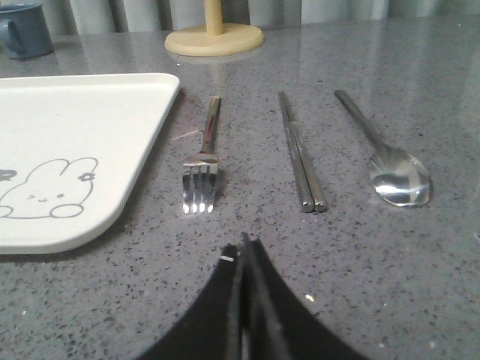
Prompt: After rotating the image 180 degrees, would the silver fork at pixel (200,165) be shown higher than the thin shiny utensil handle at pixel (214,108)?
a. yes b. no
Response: a

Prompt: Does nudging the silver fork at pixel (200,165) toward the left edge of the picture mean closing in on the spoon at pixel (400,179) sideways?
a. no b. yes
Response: a

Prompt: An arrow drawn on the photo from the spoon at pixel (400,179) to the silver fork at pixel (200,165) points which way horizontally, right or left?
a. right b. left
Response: b

